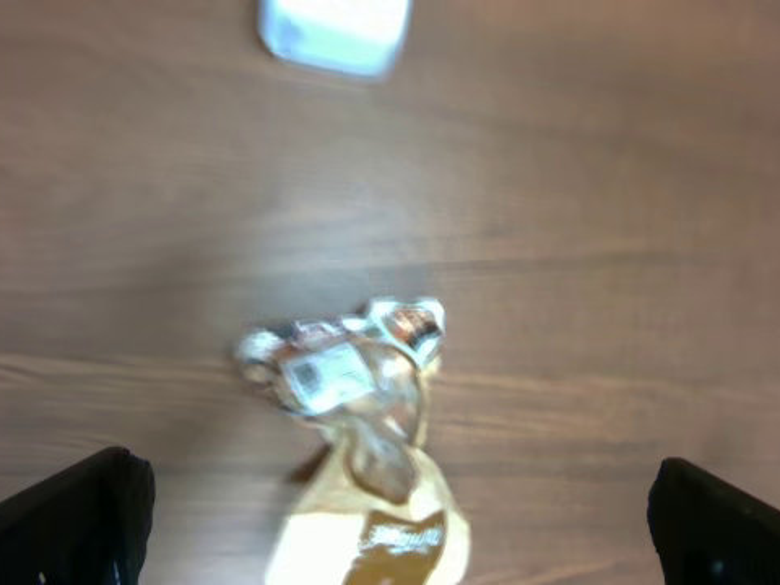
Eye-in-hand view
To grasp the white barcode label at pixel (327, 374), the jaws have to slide left.
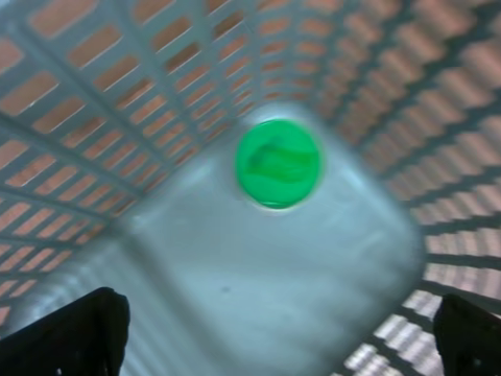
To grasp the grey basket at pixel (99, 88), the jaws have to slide left.
